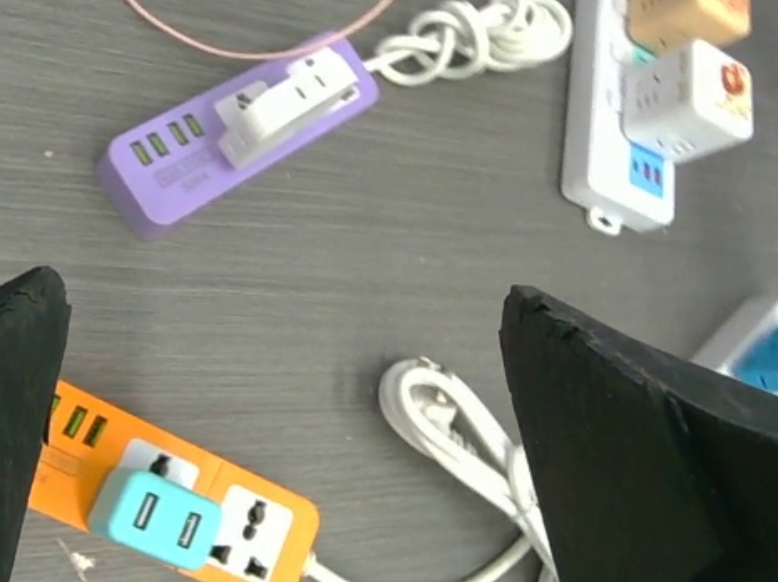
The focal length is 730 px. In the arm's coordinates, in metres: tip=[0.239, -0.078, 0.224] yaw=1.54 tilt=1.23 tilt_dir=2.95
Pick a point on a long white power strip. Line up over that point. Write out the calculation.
Long white power strip: pixel (591, 52)
Spot straight below the gripper: (96, 376)
Offset right in the image ≈ 0.322 m
Offset up in the image ≈ 0.235 m
Image right, in the arm's axes = (cos(yaw), sin(yaw)) = (cos(1.54), sin(1.54)) = (0.031, 1.000)
Image up, in the arm's axes = (-sin(yaw), cos(yaw)) = (-1.000, 0.031)
Move = offset right * image right + offset up * image up = 0.322 * (0.031, 1.000) + 0.235 * (-1.000, 0.031) = (-0.225, 0.329) m
New position = tip + move = (0.239, -0.078) + (-0.225, 0.329) = (0.014, 0.251) m
Distance to move = sqrt((-0.225)^2 + 0.329^2) = 0.399 m
Lined up to begin with (within 0.02 m)? 0.399 >= 0.02, so no
